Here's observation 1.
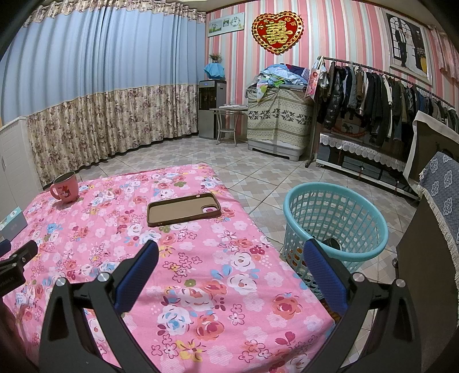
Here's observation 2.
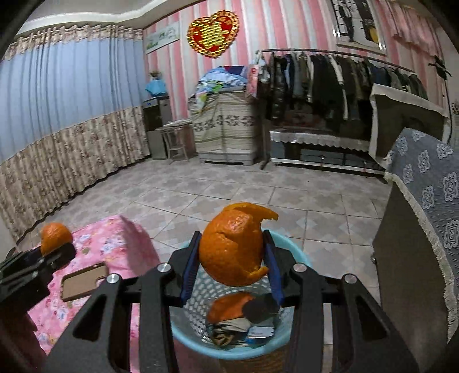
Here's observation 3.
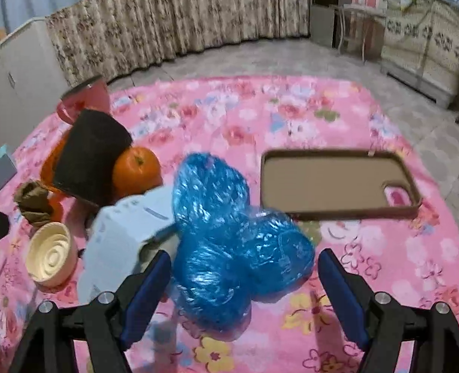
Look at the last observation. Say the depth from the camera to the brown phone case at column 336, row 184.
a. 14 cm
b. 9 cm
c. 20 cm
c.
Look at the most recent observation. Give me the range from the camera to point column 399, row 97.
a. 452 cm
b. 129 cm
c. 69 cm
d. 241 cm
b.
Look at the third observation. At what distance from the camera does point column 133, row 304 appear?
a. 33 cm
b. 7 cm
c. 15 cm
b.
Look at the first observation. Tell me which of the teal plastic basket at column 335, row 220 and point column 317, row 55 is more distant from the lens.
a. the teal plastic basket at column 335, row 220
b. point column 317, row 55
b.
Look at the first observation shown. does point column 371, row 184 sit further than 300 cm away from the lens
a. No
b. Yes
a.
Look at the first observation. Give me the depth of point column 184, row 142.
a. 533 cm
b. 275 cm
b.
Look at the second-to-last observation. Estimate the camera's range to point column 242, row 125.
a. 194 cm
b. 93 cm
a.
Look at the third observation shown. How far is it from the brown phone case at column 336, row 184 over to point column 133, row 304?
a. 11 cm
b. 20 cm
b.
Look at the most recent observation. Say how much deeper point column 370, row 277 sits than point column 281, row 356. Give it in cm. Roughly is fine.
3 cm
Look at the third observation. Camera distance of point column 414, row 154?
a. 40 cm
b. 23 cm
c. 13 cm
b.
